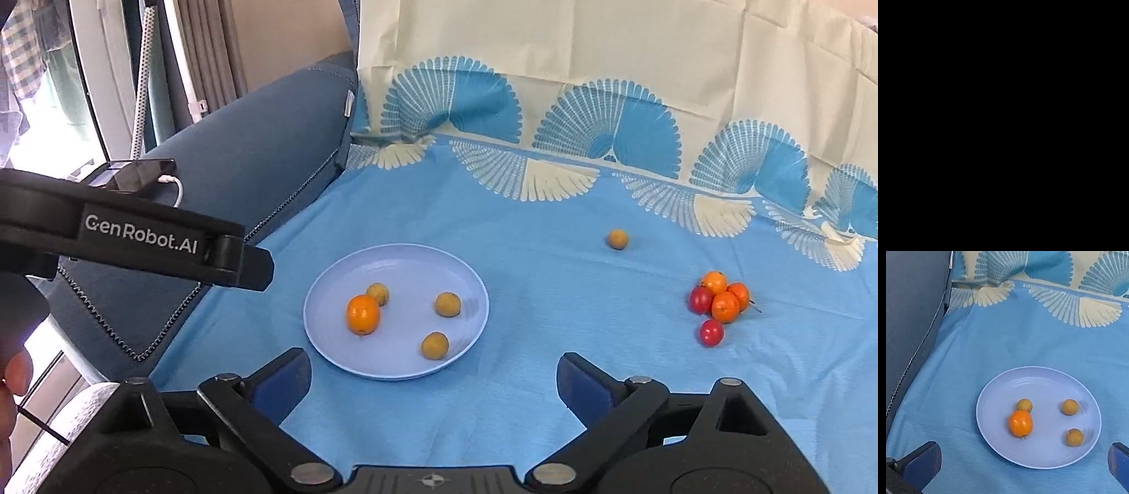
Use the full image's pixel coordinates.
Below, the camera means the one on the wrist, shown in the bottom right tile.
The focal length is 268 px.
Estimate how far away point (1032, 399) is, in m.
0.44
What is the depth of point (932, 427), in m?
0.38
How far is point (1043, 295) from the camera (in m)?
0.64
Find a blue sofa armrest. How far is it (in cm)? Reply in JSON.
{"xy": [889, 302], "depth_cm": 38.7}
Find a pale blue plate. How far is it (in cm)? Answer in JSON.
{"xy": [1080, 392], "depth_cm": 45.1}
